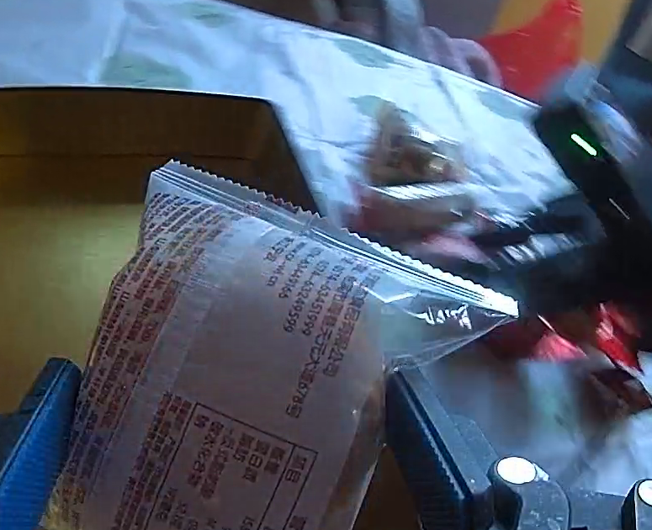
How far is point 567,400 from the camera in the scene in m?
0.340

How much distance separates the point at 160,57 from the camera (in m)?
0.367

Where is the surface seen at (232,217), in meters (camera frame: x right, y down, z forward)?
(-0.021, -0.011, 0.116)

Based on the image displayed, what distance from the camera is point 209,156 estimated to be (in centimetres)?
31.2

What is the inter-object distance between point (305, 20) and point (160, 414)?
1089mm

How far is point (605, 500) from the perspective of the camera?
7.6 centimetres

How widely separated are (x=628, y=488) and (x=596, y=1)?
4.077 feet

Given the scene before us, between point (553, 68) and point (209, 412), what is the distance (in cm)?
88.3

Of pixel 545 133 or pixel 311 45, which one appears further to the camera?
pixel 311 45

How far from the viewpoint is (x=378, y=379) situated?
0.103 meters

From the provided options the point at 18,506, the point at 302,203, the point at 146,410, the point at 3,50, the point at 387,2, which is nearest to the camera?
the point at 18,506

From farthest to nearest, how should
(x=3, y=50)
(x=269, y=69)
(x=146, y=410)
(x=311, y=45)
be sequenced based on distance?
(x=311, y=45), (x=269, y=69), (x=3, y=50), (x=146, y=410)

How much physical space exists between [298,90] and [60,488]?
1.220 feet

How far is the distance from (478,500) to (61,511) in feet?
0.288

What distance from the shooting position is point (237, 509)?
0.095 metres

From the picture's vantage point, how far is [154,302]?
10.3cm

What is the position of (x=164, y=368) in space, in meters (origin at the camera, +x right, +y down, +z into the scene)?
(-0.032, 0.021, 0.099)

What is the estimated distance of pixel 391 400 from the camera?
0.343ft

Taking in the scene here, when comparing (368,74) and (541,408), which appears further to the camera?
(368,74)

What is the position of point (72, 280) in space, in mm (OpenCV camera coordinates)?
(-128, 9, 241)

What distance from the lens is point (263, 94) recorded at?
38.9 centimetres

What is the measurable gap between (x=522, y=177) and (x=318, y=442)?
45.6 cm
